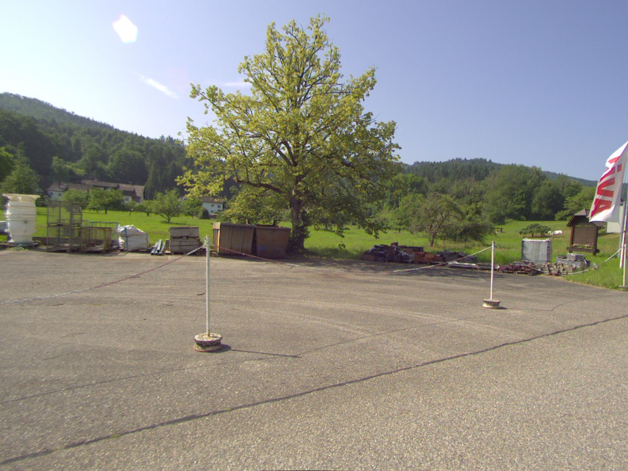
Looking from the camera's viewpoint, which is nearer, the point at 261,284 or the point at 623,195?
the point at 261,284

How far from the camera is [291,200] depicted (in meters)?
19.1

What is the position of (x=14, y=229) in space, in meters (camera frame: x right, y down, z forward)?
(-11.80, -0.22, 15.08)

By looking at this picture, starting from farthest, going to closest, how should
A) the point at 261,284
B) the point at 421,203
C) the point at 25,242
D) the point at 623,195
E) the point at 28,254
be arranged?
the point at 421,203 → the point at 623,195 → the point at 25,242 → the point at 28,254 → the point at 261,284

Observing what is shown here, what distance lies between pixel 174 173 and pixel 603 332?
1634 centimetres

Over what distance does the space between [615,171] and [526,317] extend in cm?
1350

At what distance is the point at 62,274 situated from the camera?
9515mm

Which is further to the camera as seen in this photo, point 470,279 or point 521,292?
point 470,279

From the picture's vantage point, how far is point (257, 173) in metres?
18.0

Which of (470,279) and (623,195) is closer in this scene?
(470,279)

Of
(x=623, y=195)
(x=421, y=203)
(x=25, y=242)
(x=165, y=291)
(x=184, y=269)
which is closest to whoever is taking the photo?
(x=165, y=291)

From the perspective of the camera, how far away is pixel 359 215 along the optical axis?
1880cm

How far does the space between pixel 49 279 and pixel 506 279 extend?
41.9 ft

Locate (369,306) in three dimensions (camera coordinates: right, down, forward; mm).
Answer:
(1082, 1321, 7512)

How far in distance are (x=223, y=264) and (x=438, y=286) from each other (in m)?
6.95

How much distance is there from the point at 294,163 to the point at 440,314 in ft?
43.9

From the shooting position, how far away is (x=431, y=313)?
7095mm

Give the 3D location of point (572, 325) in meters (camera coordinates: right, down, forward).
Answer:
(4.41, 1.48, 6.64)

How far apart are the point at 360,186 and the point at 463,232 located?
5955 centimetres

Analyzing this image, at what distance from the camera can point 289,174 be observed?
58.2 feet

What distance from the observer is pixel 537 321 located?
6744 millimetres

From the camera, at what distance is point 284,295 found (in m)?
8.20

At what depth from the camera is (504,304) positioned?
8.28 m
